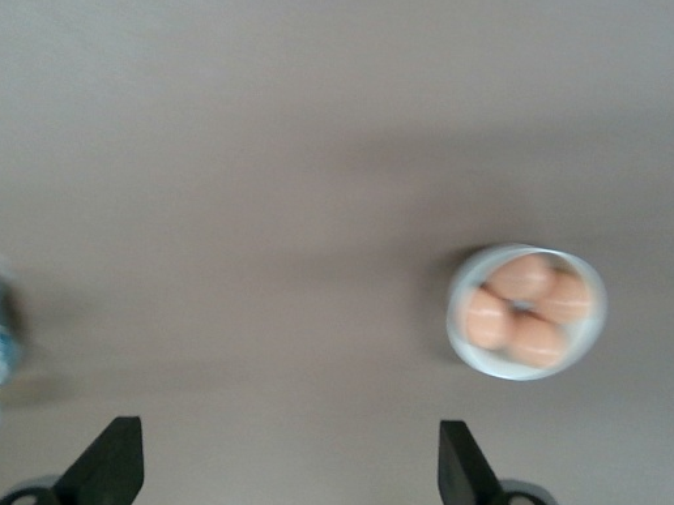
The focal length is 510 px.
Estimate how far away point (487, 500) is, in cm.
11.1
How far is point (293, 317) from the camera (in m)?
0.452
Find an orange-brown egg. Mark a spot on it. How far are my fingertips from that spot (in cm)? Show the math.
Where the fingertips would meet: pixel (295, 431), depth ≈ 16.4 cm
Orange-brown egg: pixel (524, 278), depth ≈ 39.3 cm
Forward = object depth - fingertip depth = 39.3 - 16.4 = 22.9 cm
Right of the fingertips ≈ 16.3 cm
Down from the fingertips ≈ -3.5 cm
Distance = √(forward² + right² + down²) = √(22.9² + 16.3² + (-3.5)²) = 28.3 cm
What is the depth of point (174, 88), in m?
0.383
